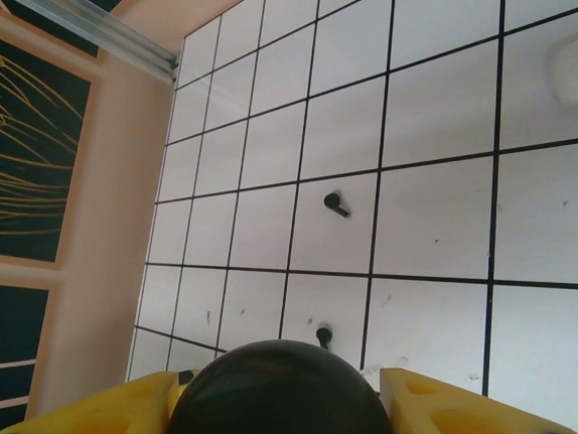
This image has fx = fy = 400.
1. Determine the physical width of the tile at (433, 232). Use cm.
9.3
